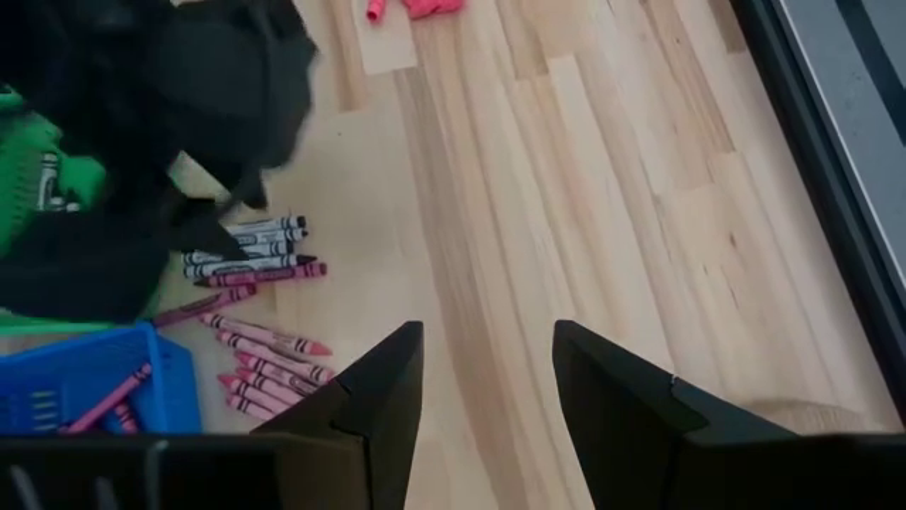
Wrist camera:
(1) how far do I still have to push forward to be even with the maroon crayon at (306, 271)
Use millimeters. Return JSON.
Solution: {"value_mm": 197}
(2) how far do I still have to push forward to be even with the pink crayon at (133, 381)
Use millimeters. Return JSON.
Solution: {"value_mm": 149}
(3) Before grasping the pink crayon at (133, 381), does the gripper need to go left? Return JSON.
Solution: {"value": true}
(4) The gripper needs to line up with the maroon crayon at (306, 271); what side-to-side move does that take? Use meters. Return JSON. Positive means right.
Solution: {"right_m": -0.109}
